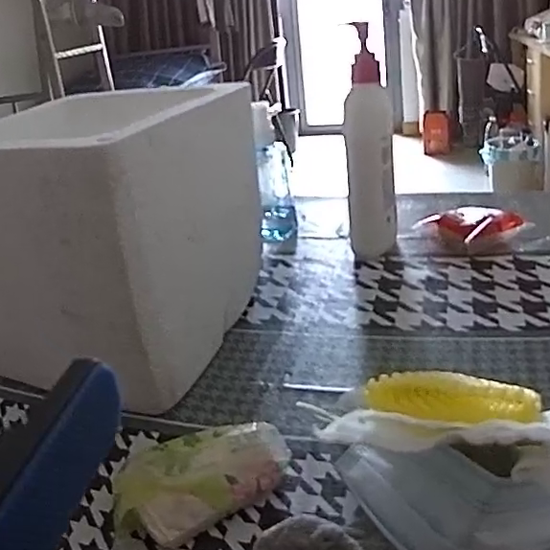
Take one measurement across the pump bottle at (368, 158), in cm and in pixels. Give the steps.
Real span: about 19.6 cm
Edge pixels: (362, 23), (374, 258)
Span in pixels = sqrt((374 - 362)^2 + (258 - 23)^2) = 235 px
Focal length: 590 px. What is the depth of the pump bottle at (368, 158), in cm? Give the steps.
Distance = focal length * real span / span in pixels = 590 * 19.6 / 235 = 49.2 cm
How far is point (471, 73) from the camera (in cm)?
335.8
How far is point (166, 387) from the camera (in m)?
0.303
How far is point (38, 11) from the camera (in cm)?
173.6
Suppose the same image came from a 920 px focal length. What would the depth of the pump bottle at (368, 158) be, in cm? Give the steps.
Distance = focal length * real span / span in pixels = 920 * 19.6 / 235 = 76.7 cm
